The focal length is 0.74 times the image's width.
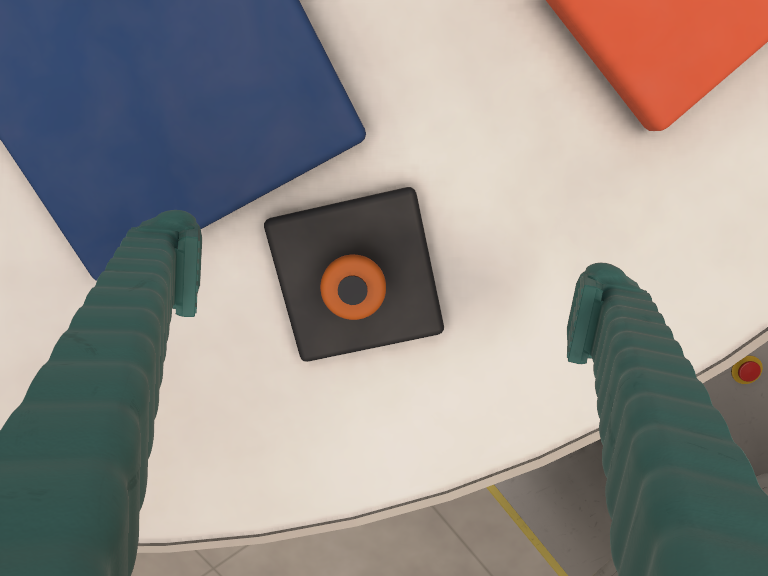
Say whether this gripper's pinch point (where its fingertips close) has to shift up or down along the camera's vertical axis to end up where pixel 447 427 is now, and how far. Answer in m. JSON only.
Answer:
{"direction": "down", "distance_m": 0.103}

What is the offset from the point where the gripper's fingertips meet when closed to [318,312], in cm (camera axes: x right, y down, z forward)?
(-4.5, 2.0, 7.5)

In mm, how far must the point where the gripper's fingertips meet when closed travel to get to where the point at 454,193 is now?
96

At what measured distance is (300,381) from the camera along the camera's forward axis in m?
0.401

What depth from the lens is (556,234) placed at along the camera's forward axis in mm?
374

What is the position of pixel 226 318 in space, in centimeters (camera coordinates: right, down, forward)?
(-10.7, 2.1, 39.0)

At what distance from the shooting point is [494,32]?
344 mm

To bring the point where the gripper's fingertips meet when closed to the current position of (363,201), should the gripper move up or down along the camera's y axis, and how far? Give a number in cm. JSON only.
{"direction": "up", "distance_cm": 5.0}

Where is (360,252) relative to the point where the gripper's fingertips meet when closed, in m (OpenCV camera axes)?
(-0.017, -0.019, 0.064)

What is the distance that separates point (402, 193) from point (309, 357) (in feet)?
0.411

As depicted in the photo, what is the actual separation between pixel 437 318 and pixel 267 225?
0.125 metres

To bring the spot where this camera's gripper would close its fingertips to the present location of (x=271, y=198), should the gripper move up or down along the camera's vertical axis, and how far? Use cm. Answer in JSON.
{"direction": "up", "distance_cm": 5.4}

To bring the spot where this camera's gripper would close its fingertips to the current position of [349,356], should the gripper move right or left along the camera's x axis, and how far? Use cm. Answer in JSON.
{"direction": "left", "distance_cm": 2.6}

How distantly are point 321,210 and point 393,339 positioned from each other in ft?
0.318

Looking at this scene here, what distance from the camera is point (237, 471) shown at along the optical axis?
1.375 ft

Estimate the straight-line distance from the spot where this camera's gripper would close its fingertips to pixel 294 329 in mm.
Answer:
105

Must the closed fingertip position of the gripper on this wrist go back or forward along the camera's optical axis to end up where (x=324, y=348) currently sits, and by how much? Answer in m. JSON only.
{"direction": "forward", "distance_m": 0.081}

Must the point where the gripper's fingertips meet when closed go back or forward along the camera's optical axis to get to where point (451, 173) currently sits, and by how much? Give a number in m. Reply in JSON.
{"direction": "forward", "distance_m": 0.062}

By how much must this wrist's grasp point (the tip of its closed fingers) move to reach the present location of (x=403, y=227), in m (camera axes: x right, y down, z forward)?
(0.010, -0.034, 0.060)

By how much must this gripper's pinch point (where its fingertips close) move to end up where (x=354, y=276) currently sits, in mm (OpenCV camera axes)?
(-20, -3, 40)
